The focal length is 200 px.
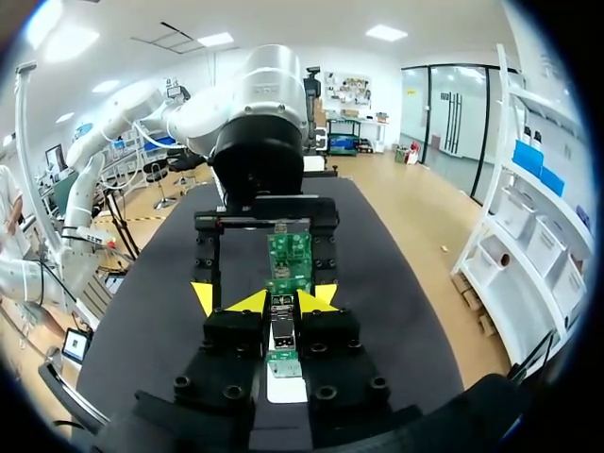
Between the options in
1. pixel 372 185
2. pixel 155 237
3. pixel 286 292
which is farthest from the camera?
pixel 372 185

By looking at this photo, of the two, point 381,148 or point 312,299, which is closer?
point 312,299

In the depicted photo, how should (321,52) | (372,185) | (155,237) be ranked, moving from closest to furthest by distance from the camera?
(155,237) → (372,185) → (321,52)

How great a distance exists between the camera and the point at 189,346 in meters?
0.248

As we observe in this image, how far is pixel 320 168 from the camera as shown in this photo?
83.96 inches

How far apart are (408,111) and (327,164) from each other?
267.4cm

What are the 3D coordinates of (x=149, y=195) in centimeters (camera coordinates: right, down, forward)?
(-229.8, -39.6, 267.8)

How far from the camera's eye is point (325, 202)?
17.5cm

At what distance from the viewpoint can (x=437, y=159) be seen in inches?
121.88

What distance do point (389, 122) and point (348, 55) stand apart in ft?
6.015

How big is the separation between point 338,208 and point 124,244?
2259 mm

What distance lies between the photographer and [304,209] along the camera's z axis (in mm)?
175

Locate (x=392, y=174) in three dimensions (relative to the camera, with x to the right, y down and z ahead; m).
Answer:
(1.667, -0.746, 2.884)

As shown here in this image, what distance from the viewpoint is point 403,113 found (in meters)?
3.744

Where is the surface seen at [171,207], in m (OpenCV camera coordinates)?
(-1.561, -0.169, 2.306)

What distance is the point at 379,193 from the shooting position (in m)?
2.318

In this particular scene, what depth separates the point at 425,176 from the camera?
2.884 m

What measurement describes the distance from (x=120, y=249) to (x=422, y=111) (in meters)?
5.623

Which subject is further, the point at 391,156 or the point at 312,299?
the point at 391,156

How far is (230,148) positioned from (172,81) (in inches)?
191.59

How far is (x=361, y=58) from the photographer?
3066 mm

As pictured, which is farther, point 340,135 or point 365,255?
point 340,135

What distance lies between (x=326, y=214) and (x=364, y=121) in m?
4.409
